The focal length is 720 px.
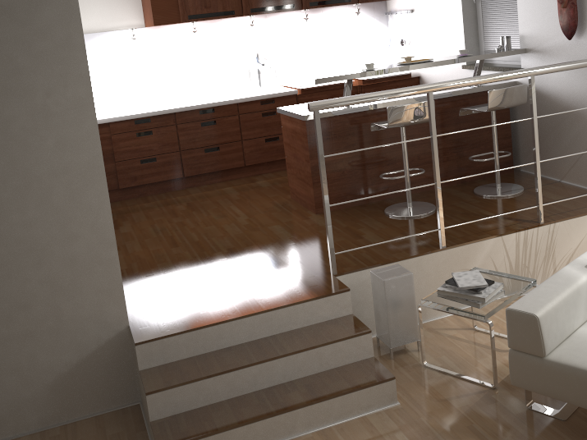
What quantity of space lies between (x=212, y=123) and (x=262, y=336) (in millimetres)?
3361

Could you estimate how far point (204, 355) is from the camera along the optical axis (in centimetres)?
393

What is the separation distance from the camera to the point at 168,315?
13.5 feet

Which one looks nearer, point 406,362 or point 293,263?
point 406,362

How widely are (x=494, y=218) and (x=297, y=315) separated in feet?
5.78

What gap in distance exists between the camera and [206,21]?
23.9ft

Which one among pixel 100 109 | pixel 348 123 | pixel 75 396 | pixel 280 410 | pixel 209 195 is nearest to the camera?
pixel 280 410

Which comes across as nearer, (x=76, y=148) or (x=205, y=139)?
(x=76, y=148)

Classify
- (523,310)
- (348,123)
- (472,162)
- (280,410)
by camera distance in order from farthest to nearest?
(472,162) → (348,123) → (280,410) → (523,310)

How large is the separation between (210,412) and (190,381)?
7.0 inches

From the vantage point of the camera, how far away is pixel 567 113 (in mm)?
5458

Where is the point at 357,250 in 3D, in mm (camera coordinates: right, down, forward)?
(418, 195, 4748)

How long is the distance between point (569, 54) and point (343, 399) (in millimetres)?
3214

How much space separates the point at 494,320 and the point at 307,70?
4071 mm

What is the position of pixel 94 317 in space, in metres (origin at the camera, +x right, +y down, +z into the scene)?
(-1.06, 0.51, 3.97)

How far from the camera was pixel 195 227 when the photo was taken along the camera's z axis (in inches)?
225

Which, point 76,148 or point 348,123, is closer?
point 76,148

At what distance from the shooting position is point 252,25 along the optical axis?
22.9ft

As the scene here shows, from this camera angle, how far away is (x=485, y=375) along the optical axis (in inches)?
157

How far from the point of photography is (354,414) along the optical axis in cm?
375

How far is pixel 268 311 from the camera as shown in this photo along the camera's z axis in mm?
4019

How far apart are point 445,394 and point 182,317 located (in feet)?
4.77

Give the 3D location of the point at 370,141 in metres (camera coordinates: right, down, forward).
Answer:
(0.61, -0.62, 5.67)
